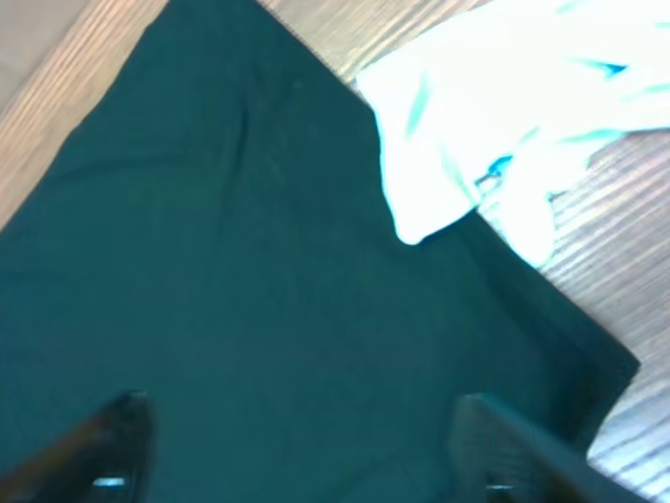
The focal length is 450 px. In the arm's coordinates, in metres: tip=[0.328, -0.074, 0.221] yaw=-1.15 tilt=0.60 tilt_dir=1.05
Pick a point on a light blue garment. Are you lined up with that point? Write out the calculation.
Light blue garment: pixel (517, 98)
Going straight down, the gripper lands at: (430, 315)
Error right in the image: about 0.055 m
Error up in the image: about 0.134 m
Image right, in the arm's axes = (cos(yaw), sin(yaw)) = (cos(-1.15), sin(-1.15)) = (0.408, -0.913)
Image up, in the arm's axes = (-sin(yaw), cos(yaw)) = (0.913, 0.408)
Move = error right * image right + error up * image up = 0.055 * (0.408, -0.913) + 0.134 * (0.913, 0.408) = (0.145, 0.004) m
Target = tip + move = (0.328, -0.074) + (0.145, 0.004) = (0.473, -0.070) m
Length of the move = sqrt(0.145^2 + 0.004^2) = 0.145 m
Lined up (within 0.02 m)? 0.145 >= 0.02, so no
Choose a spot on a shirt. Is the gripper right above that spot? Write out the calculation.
Shirt: pixel (211, 266)
Going straight down, the gripper lands at: (430, 315)
Error right in the image: about -0.179 m
Error up in the image: about 0.034 m
Image right, in the arm's axes = (cos(yaw), sin(yaw)) = (cos(-1.15), sin(-1.15)) = (0.408, -0.913)
Image up, in the arm's axes = (-sin(yaw), cos(yaw)) = (0.913, 0.408)
Move = error right * image right + error up * image up = -0.179 * (0.408, -0.913) + 0.034 * (0.913, 0.408) = (-0.042, 0.177) m
Target = tip + move = (0.328, -0.074) + (-0.042, 0.177) = (0.286, 0.103) m
Length of the move = sqrt((-0.042)^2 + 0.177^2) = 0.182 m
Lined up (within 0.02 m)? 0.182 >= 0.02, so no
